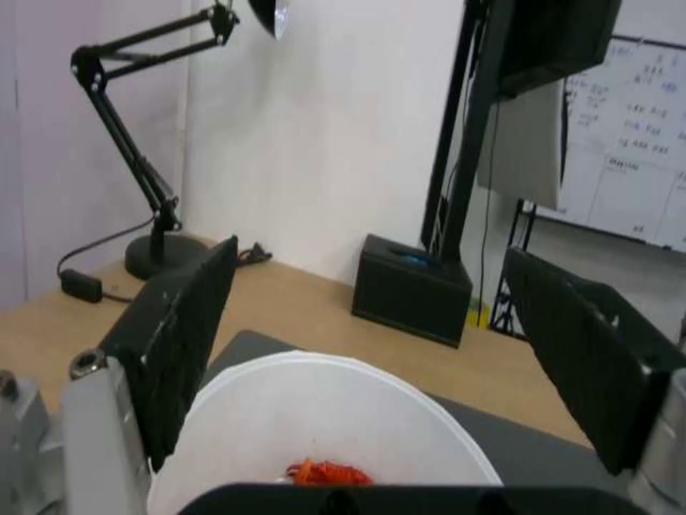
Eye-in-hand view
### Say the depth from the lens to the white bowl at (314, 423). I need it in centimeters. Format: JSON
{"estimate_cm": 33.0}

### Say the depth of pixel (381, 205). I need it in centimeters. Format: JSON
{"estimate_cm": 74.6}

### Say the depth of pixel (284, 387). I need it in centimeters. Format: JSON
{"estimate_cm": 31.6}

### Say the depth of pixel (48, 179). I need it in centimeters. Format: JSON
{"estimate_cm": 79.1}

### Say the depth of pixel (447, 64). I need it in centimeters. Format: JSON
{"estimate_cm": 67.9}

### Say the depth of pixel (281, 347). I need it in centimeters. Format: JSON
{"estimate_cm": 50.2}

